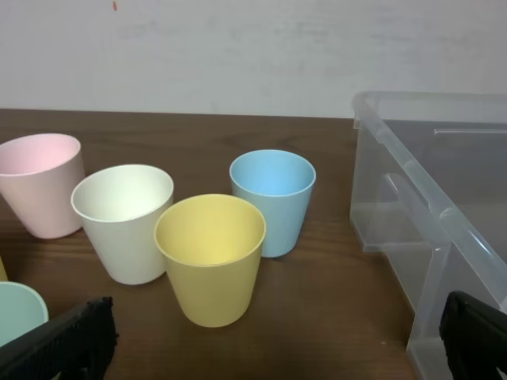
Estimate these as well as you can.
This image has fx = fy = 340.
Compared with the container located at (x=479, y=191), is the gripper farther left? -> yes
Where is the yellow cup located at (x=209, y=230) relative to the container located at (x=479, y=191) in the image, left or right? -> left
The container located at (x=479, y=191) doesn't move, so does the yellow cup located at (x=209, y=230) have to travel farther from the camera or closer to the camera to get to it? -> farther
